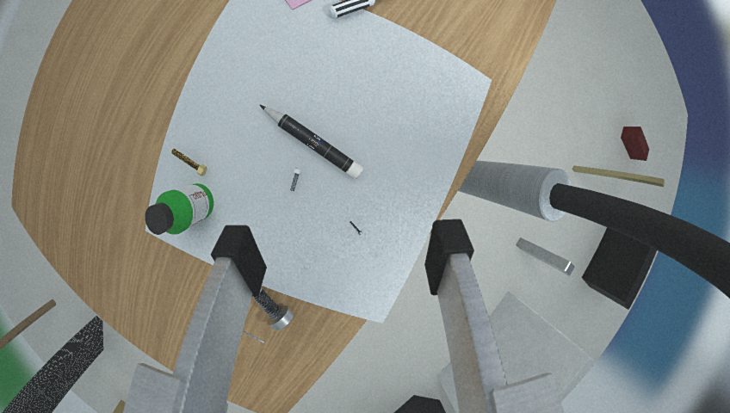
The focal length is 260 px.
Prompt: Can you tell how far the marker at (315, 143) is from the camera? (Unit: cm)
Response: 28.6cm

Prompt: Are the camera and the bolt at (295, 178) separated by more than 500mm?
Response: nope

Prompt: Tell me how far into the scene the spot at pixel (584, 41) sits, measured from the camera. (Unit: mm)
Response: 1283mm

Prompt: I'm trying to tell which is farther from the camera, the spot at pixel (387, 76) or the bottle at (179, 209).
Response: the spot at pixel (387, 76)

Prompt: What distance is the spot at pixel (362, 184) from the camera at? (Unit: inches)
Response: 12.6in

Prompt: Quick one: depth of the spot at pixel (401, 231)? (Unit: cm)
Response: 34.1cm

